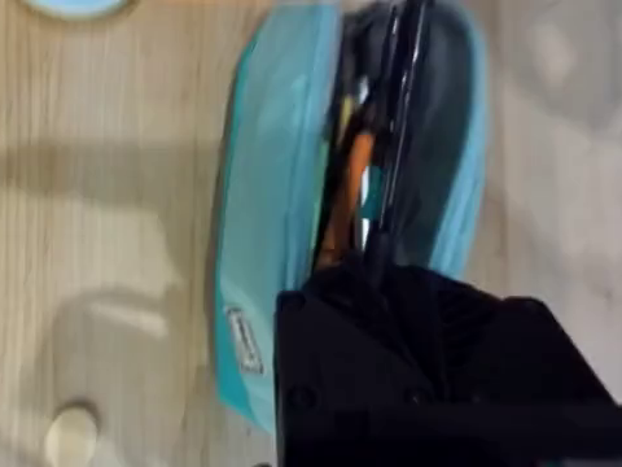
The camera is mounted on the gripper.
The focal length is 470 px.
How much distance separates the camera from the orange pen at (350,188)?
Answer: approximately 24.0 centimetres
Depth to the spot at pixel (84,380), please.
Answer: approximately 24.3 centimetres
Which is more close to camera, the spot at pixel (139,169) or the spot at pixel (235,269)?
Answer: the spot at pixel (235,269)
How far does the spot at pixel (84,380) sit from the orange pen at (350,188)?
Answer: approximately 17.4 centimetres
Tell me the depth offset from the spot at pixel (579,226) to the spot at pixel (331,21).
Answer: approximately -12.2 centimetres
